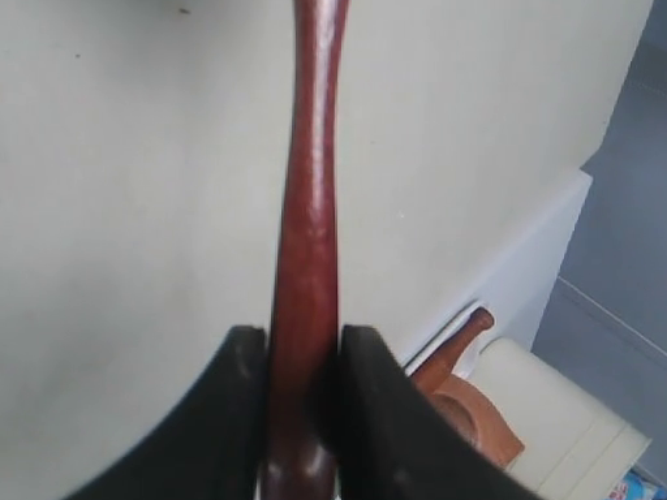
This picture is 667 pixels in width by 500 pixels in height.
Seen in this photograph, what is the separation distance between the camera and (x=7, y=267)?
219 millimetres

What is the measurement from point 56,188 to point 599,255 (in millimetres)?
1255

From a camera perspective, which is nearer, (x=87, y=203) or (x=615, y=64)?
(x=87, y=203)

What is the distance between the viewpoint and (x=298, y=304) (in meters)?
0.108

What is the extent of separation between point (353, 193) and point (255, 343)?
266mm

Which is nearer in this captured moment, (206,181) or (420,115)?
(206,181)

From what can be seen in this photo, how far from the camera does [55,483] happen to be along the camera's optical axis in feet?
1.047

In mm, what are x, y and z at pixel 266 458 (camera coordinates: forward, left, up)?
(107, 11, -34)

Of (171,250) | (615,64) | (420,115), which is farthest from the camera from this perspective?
(615,64)

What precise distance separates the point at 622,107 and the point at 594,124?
1.414 ft

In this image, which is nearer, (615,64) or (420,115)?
(420,115)

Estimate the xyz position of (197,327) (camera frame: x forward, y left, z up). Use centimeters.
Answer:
(33.1, 7.0, -4.0)

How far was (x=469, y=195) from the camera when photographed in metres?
0.504

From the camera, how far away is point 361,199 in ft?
1.247

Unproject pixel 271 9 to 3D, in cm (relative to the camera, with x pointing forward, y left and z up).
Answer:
(23.8, 2.3, 9.1)

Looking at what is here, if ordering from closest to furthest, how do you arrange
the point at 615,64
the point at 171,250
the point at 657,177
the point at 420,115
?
the point at 171,250 < the point at 420,115 < the point at 615,64 < the point at 657,177

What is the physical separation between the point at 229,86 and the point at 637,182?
100.9 centimetres

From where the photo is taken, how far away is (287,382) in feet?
0.351

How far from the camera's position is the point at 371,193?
15.16 inches

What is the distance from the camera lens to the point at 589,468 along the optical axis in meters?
0.737

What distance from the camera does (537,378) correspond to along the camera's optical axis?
2.632 ft

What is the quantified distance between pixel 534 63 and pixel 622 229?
85.7cm

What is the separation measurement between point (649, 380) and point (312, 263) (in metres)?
1.626
